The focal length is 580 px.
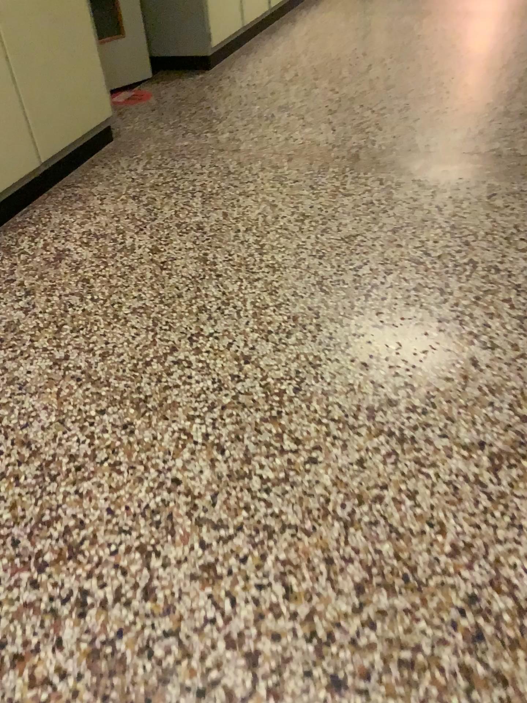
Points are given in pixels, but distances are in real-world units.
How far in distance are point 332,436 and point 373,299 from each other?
62cm

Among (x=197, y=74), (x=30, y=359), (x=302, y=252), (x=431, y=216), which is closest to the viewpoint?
(x=30, y=359)

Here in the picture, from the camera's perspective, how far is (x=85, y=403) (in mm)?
1653

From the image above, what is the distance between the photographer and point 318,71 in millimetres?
4031

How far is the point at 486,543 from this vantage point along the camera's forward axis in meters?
1.23

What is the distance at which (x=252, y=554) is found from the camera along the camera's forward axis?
1264 millimetres

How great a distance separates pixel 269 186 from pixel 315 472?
162 cm

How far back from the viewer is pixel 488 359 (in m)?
1.66

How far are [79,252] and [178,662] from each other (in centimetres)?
164

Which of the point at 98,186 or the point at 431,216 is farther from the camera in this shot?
the point at 98,186

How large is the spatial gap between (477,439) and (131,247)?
1.50 metres

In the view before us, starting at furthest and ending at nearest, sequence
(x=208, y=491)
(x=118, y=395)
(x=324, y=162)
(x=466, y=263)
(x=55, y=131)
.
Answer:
1. (x=324, y=162)
2. (x=55, y=131)
3. (x=466, y=263)
4. (x=118, y=395)
5. (x=208, y=491)

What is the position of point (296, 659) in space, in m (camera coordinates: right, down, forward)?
(0.06, 0.59, 1.09)

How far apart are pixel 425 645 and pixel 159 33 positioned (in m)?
4.14

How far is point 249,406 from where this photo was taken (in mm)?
1605

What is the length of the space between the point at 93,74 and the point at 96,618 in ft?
8.46

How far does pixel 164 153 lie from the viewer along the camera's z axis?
3.05 m

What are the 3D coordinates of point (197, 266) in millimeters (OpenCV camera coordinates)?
(-242, -290, 2176)

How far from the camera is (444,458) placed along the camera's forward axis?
1.42m

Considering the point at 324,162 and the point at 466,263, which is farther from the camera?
the point at 324,162

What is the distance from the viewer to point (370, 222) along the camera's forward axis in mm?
2348

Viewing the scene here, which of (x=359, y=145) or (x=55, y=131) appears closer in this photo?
(x=55, y=131)

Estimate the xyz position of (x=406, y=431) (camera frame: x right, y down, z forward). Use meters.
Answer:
(0.37, 0.22, 1.49)
